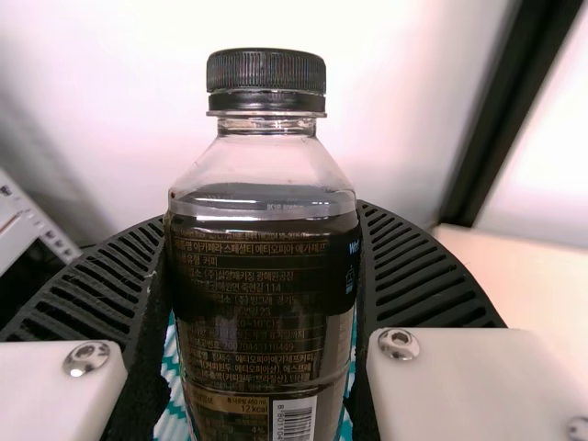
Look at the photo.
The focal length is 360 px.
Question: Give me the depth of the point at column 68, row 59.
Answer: Approximately 449 mm.

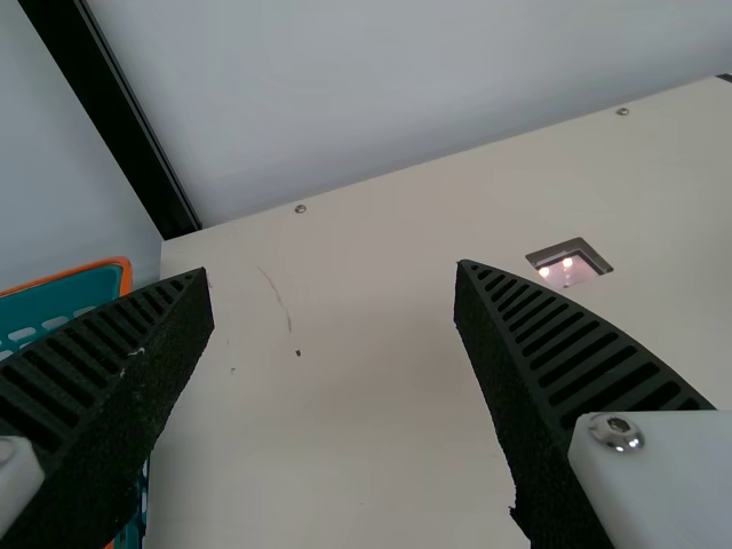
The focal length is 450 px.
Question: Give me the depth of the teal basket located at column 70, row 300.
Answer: Approximately 441 mm.

